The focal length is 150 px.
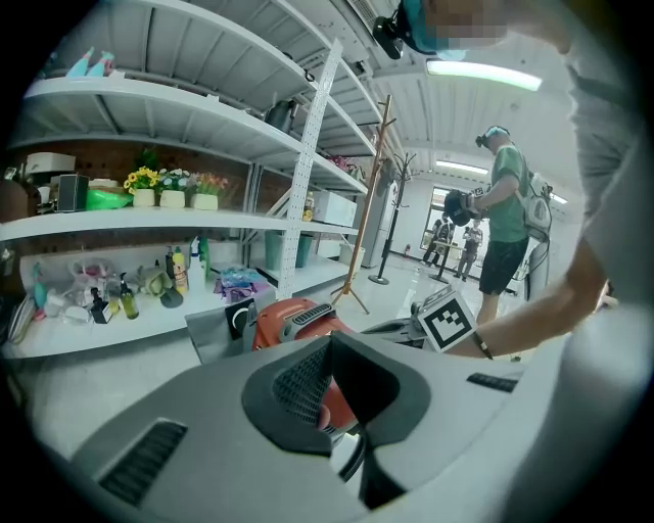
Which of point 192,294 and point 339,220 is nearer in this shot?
point 192,294

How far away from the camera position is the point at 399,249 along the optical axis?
492.0cm

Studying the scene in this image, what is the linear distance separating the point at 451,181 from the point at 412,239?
2.32 m

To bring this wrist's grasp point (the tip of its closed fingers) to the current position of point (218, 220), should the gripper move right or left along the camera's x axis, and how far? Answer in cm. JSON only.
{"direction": "left", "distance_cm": 44.8}

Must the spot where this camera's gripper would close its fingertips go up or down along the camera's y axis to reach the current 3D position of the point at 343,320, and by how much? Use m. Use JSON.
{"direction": "down", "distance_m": 0.373}

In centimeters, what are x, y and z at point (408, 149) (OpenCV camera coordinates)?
(185.6, -262.8, 295.7)

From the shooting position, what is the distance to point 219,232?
1.06 metres

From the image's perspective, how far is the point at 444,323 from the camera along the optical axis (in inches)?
6.61

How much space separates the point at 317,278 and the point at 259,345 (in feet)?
3.34

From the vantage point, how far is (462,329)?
0.16 meters

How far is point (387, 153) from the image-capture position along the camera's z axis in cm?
306.8

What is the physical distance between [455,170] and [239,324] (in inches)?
223.25

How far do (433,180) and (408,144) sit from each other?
206.7cm

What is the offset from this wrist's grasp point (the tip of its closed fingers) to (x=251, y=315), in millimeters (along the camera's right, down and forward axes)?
(-194, 78, 224)

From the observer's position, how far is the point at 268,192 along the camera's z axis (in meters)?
1.30

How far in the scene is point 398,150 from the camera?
280.6 cm

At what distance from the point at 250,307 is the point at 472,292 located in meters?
3.72

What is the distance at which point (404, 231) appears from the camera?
4763 mm

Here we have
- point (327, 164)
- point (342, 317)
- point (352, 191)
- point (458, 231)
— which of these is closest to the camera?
point (327, 164)

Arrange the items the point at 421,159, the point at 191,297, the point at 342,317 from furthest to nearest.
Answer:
the point at 421,159 → the point at 342,317 → the point at 191,297

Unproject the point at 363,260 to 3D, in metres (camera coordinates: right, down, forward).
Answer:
(0.553, 0.011, 2.505)

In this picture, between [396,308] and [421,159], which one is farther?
[421,159]

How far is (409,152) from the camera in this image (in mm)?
3332

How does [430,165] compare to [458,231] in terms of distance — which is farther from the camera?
[458,231]

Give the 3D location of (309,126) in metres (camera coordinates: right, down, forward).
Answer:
(-0.113, -0.735, 0.681)

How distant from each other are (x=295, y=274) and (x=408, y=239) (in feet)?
15.13

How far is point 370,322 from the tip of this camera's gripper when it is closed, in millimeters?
1092
